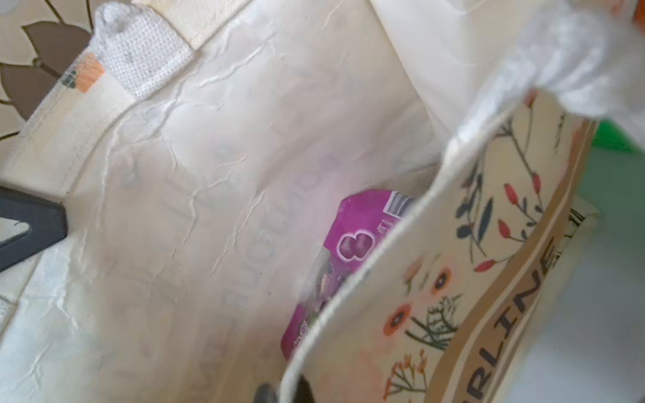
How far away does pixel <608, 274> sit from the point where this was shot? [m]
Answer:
0.331 metres.
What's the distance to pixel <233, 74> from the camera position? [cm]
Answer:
19.1 centimetres.
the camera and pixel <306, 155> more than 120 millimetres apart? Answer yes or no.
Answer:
Yes.
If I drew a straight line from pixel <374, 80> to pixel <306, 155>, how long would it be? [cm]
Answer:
5.9 centimetres.
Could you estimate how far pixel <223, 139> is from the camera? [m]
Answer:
0.214 metres.
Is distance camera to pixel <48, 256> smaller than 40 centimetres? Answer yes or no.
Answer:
Yes.
